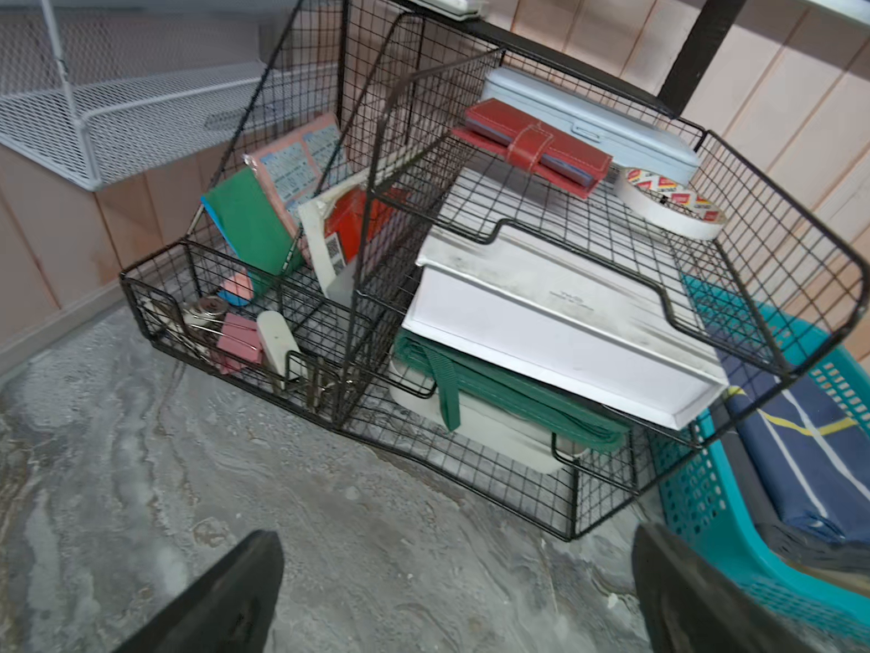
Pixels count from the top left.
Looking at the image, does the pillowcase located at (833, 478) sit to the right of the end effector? yes
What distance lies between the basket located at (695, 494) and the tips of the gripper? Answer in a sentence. Distance is 28.9 centimeters.
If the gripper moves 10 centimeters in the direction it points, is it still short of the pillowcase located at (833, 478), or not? yes
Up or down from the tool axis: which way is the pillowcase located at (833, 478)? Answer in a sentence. Move the gripper down.
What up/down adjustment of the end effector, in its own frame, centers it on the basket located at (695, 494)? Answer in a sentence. It's 16.1 centimeters down.
